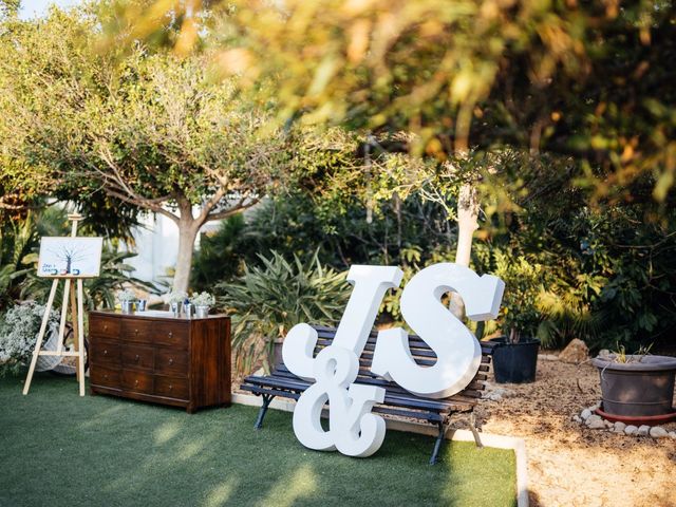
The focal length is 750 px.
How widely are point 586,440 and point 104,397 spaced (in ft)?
15.2

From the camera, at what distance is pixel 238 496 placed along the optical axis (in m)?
4.63

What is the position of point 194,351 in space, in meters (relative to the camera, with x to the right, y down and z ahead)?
(-1.30, 0.88, 6.79)

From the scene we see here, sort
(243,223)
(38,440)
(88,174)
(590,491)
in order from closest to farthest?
1. (590,491)
2. (38,440)
3. (88,174)
4. (243,223)

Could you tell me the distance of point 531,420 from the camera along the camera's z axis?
21.6ft

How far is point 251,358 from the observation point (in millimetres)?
8305

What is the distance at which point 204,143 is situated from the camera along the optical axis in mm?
8609

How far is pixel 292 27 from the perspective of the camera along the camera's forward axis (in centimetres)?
176

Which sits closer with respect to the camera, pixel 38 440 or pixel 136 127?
pixel 38 440

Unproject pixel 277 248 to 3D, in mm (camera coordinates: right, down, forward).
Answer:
(-992, -78, 12250)

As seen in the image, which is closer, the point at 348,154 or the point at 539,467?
the point at 539,467

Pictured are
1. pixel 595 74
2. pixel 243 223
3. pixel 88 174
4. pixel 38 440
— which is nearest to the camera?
pixel 595 74

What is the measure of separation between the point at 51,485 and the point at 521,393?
4.80 meters

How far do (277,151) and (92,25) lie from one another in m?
2.47

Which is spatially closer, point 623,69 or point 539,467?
point 623,69

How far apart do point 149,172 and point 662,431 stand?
21.3ft

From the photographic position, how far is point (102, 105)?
8.92m

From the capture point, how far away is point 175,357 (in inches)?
271

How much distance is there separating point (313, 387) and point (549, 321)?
5145mm

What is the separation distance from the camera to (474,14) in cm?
167

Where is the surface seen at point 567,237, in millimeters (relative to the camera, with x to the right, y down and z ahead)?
(3115, -222, 10172)

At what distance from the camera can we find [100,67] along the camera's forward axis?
8.71 m

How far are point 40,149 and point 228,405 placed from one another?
3.98 metres
